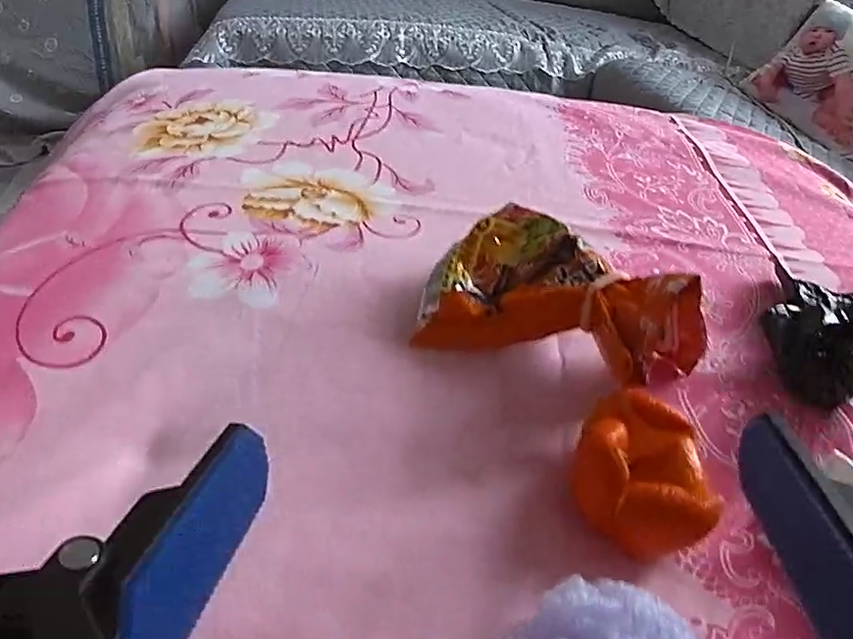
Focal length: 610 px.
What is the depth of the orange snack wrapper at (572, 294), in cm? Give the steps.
Real size ~ 12.6 cm
Edges: (435, 270), (702, 317)
Size in pixels = sqrt((702 - 435)**2 + (317 - 270)**2) = 271 px
Distance = focal length * real size / size in pixels = 610 * 12.6 / 271 = 28.4 cm
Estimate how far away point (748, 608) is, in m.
0.182
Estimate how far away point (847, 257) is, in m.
0.419
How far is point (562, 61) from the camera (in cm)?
142.1
